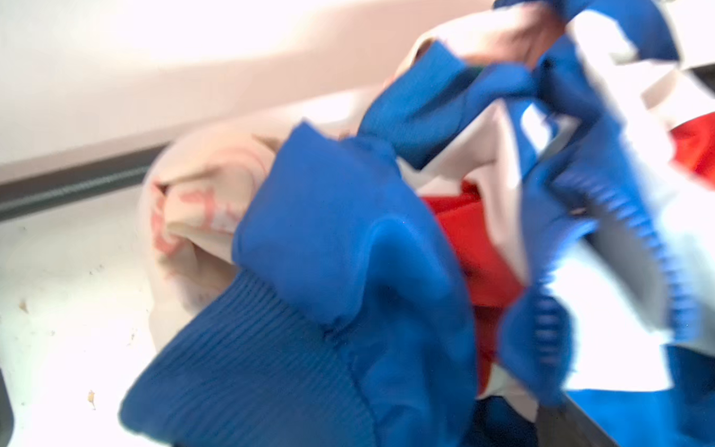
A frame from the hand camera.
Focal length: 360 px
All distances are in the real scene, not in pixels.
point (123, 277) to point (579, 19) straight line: 0.290 meters
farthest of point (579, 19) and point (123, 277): Point (123, 277)
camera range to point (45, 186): 0.231 meters
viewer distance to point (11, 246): 0.226 meters
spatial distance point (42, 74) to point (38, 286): 0.123 meters
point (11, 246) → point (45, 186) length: 0.036 meters
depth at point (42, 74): 0.239 meters
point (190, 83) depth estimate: 0.258 meters
